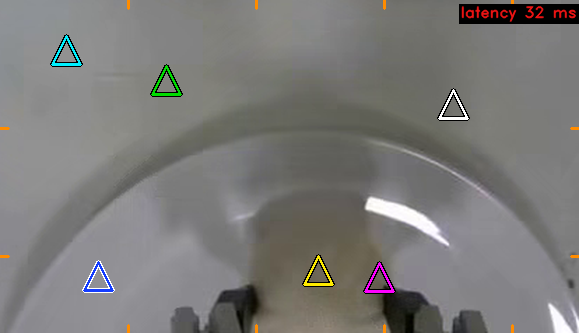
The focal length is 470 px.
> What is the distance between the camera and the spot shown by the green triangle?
26.1 centimetres or so.
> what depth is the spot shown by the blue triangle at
Roughly 22.8 centimetres.
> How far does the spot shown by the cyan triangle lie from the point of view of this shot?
About 25.6 centimetres.
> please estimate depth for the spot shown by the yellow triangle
24.7 centimetres, roughly.
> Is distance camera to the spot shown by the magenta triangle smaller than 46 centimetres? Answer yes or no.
Yes.
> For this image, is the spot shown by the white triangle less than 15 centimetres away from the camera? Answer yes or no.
No.
